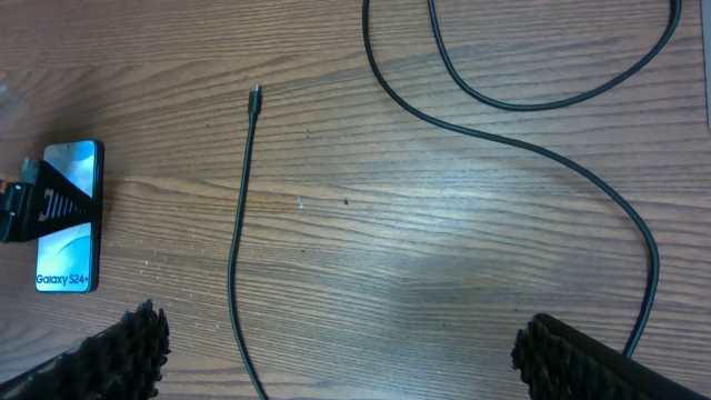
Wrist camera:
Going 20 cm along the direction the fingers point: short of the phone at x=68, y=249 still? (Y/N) Y
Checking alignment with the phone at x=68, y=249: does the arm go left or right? left
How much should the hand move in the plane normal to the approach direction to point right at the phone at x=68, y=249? left: 29.1 cm and down: 12.8 cm
